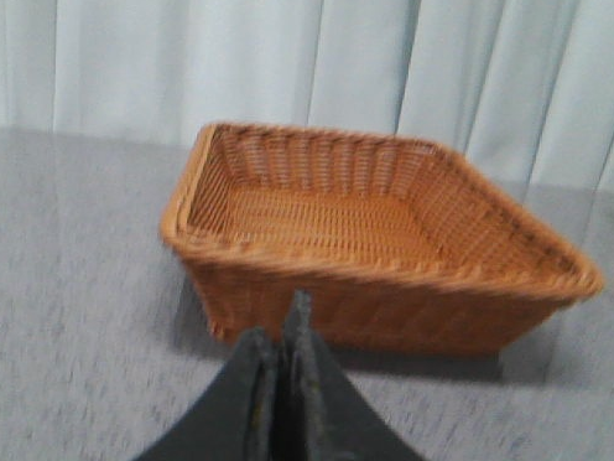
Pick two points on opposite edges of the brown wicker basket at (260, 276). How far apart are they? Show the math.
Real size ≈ 23.9 cm
Edges: (160, 228), (587, 257)
Size in pixels = √((587 - 160)² + (257 - 228)²) = 428 px
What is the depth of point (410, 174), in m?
0.602
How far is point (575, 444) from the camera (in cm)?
29.4
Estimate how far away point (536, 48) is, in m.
0.755
